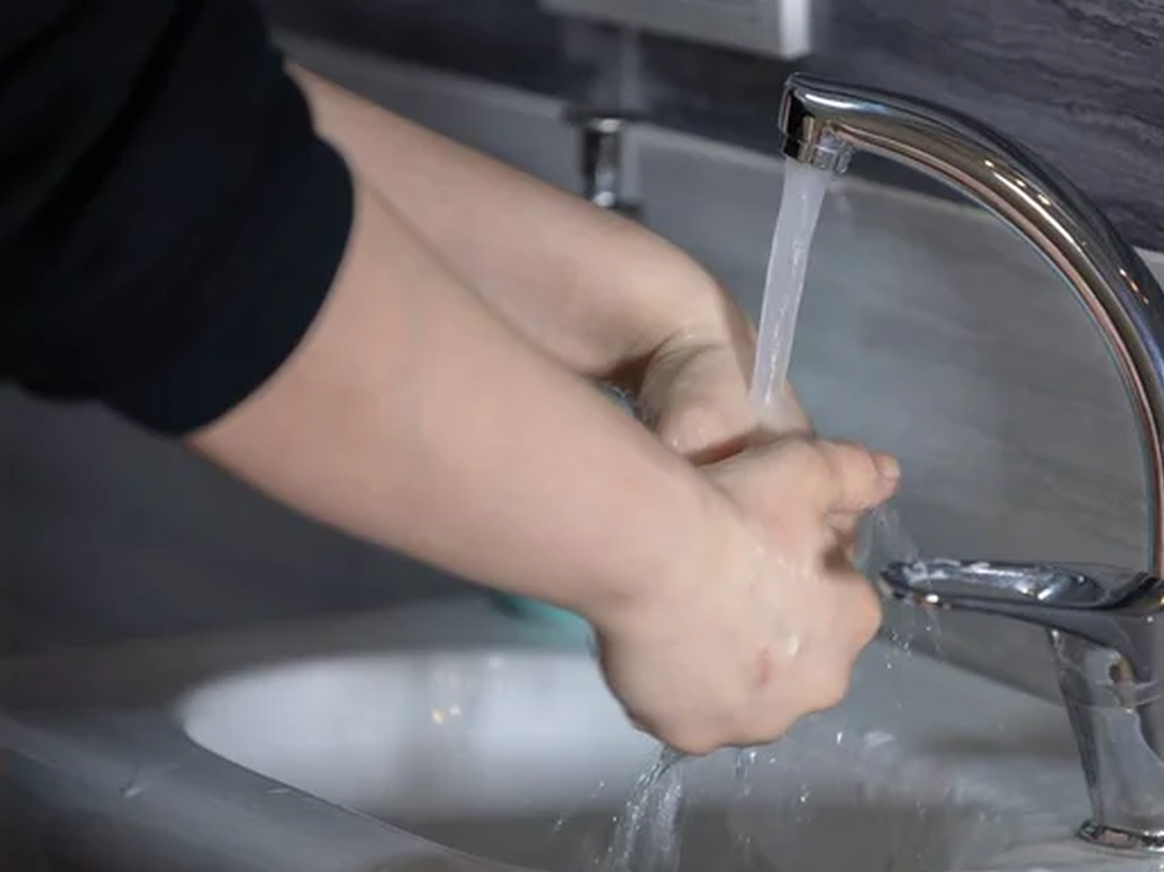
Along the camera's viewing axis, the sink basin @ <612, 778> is 1.24 metres out.
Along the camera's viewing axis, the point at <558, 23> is 1.37 metres out.
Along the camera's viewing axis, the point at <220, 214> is 0.83 metres out.
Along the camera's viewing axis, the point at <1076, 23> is 1.14 metres out.
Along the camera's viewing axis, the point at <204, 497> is 1.62 metres out.
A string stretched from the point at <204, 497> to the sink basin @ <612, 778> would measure 0.44 metres.
